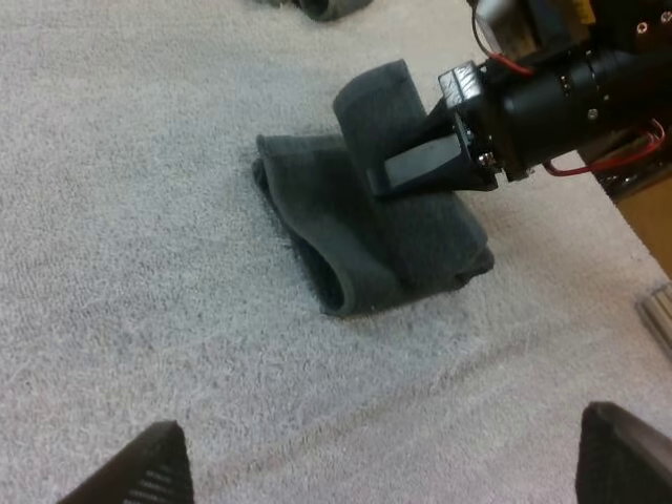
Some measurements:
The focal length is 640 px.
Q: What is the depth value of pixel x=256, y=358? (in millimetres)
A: Somewhere near 316 mm.
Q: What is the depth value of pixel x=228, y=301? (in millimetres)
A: Somewhere near 324 mm.
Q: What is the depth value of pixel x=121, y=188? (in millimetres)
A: Somewhere near 323 mm.
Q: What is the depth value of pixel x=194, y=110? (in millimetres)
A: Somewhere near 372 mm.
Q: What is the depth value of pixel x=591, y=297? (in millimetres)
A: Somewhere near 497 mm.
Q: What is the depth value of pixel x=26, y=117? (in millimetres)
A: Somewhere near 313 mm.
